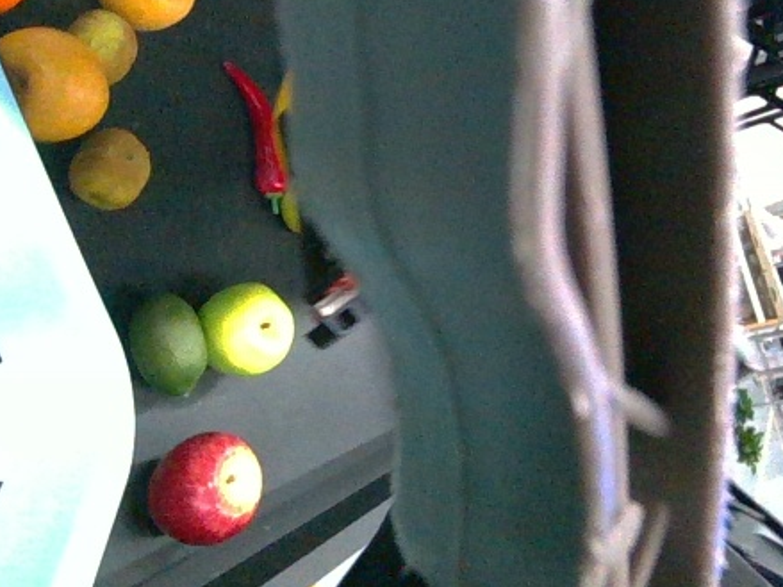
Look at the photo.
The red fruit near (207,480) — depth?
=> about 50.0 cm
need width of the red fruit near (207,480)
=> about 7.8 cm
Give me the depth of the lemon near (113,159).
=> about 52.7 cm
